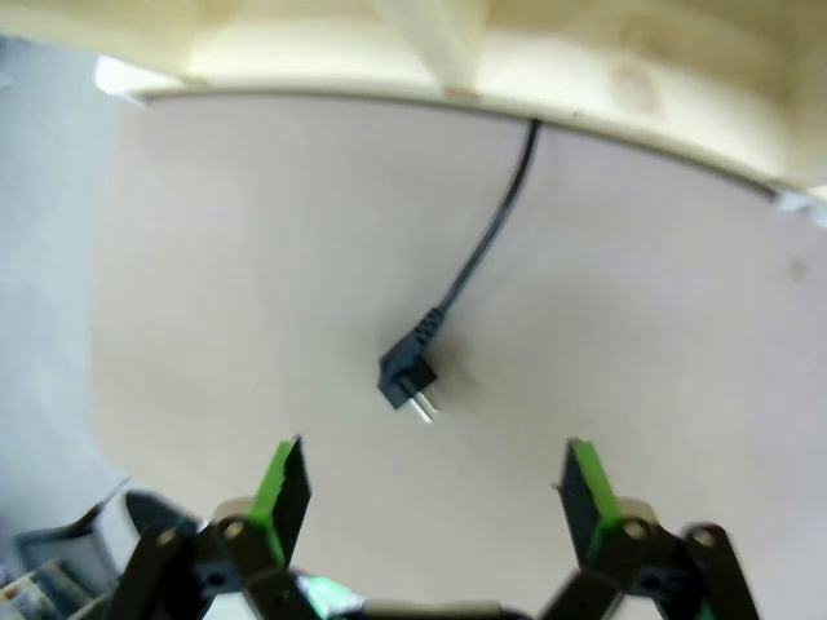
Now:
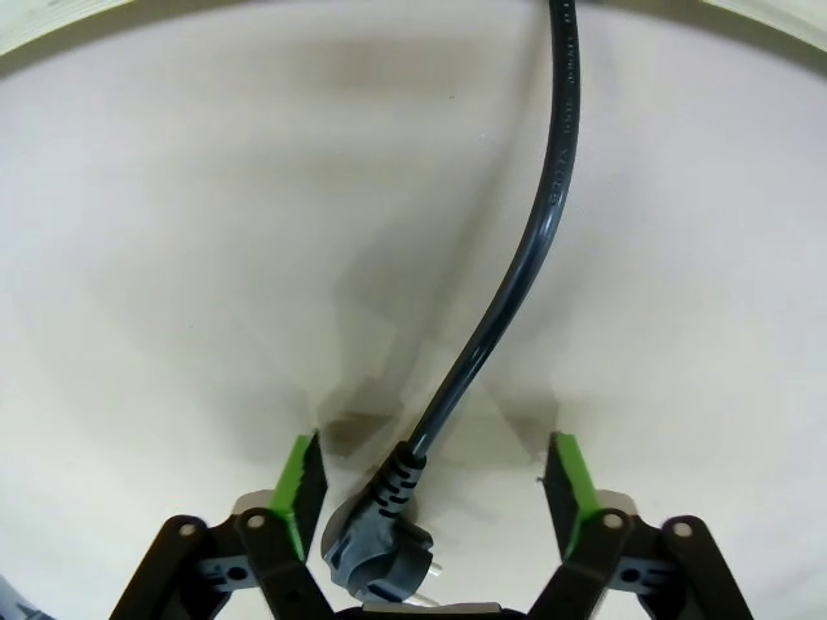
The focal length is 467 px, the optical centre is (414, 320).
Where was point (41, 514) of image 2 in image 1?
[180, 351]
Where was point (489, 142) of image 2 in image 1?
[500, 182]
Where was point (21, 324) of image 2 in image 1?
[249, 219]
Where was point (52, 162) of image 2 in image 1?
[306, 145]
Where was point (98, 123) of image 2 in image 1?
[338, 136]
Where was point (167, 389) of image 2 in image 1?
[326, 267]
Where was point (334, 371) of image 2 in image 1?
[413, 270]
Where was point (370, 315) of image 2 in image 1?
[437, 246]
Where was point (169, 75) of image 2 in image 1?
[378, 126]
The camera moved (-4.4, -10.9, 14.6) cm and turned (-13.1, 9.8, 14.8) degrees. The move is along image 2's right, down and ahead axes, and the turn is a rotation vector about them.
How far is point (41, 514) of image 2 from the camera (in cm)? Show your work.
In image 1: (180, 351)
Lens distortion: too large to triangulate
Depth ≈ 19.5 cm
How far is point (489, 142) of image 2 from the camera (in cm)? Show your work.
In image 1: (500, 182)
Lens distortion: too large to triangulate
Depth ≈ 11.4 cm
